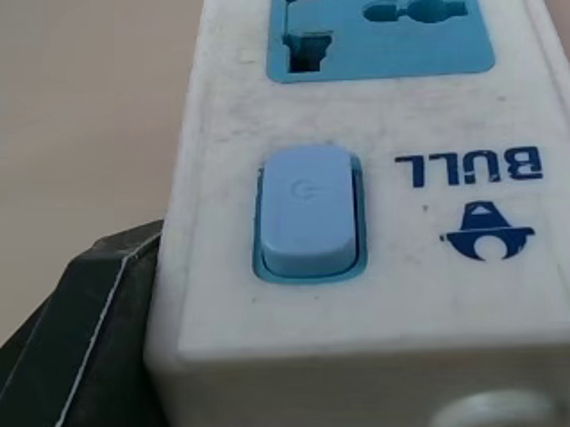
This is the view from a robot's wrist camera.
The blue switch at (304, 211) and point (515, 41): which is further from the camera?
=> point (515, 41)
Give me the depth of point (488, 302). [centimeters] Roughly is fine. Just the number.
=> 7
Which is farther from the spot the photo was taken from, point (343, 95) or point (553, 261)?
=> point (343, 95)
What is the depth value of point (277, 115) (centimeters)? Roughly is fine. Just the number.
=> 10
closer to camera: point (302, 25) or point (68, 374)?
=> point (68, 374)
